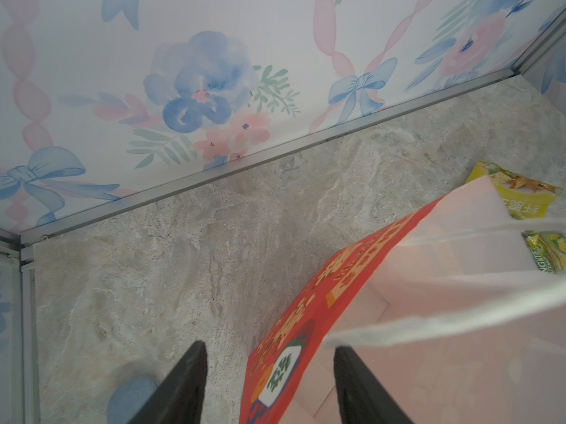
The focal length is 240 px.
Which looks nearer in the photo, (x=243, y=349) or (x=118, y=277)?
(x=243, y=349)

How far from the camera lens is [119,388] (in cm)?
31.5

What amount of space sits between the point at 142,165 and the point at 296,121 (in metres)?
0.296

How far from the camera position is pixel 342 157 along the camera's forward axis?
19.30 inches

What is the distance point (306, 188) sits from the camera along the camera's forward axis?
1.499 feet

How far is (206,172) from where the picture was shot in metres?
0.465

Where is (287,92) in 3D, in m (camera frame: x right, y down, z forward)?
(0.007, -0.191, 0.411)

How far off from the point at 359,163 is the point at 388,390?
35.4cm

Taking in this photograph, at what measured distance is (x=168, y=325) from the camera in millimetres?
349

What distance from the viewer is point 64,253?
0.378 metres

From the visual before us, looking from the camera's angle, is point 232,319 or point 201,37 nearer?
point 201,37

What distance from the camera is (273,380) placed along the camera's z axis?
15.4cm

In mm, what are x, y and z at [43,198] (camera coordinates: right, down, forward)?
(-387, -20, 367)

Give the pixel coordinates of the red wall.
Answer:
[305, 311]

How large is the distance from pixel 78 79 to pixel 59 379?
372 millimetres

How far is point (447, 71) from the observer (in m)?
0.565

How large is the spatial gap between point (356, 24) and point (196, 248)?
41.1 centimetres

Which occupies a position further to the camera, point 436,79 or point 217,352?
point 436,79
